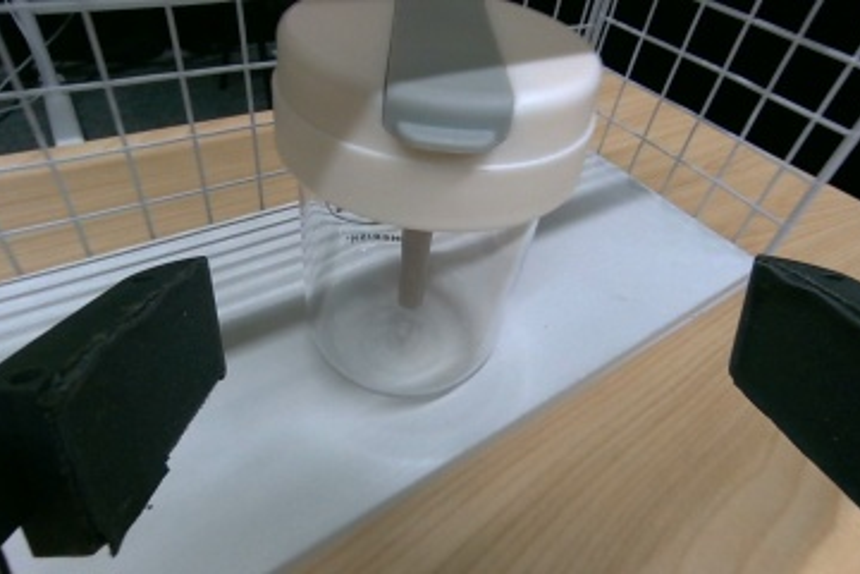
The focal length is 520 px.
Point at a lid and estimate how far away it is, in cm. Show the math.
Position in the image: (483, 182)
Edges: (275, 114), (591, 114)
Span in the image = 591 - 275 = 316 px
Real span: about 7.3 cm
Depth = focal length * real span / span in the image = 520 * 7.3 / 316 = 12.0 cm
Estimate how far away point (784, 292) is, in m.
0.07
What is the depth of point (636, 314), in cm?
23.4
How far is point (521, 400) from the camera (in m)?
0.19
